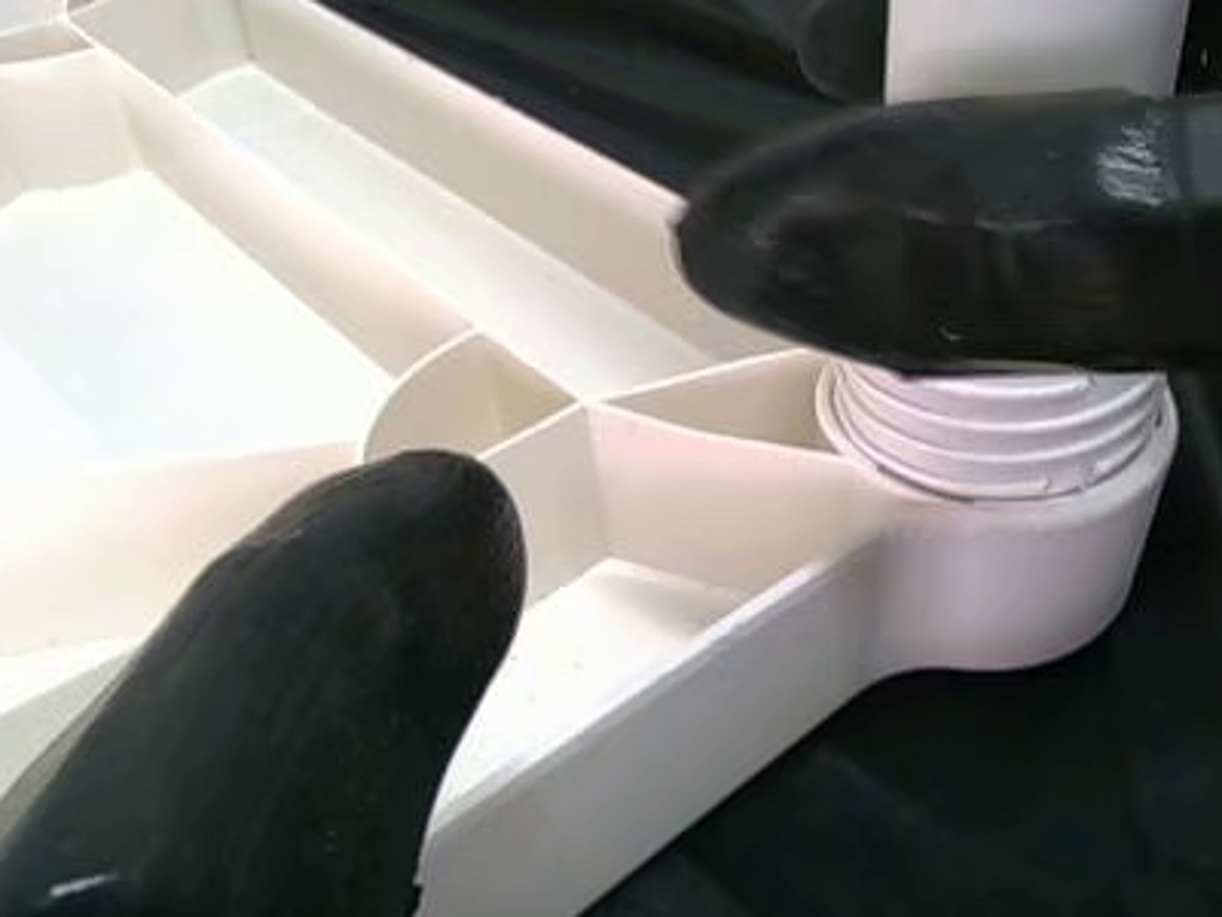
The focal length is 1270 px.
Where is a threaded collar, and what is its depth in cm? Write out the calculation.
Position in the image: (1000, 420)
Edge pixels: (819, 427), (1142, 440)
Span in the image = sqrt((1142 - 819)^2 + (440 - 427)^2) = 323 px
True span ≈ 4.4 cm
Distance = focal length * true span / span in the image = 1270 * 4.4 / 323 = 17.3 cm
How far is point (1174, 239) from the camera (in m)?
0.107
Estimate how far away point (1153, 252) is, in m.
0.108
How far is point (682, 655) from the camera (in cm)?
15.1
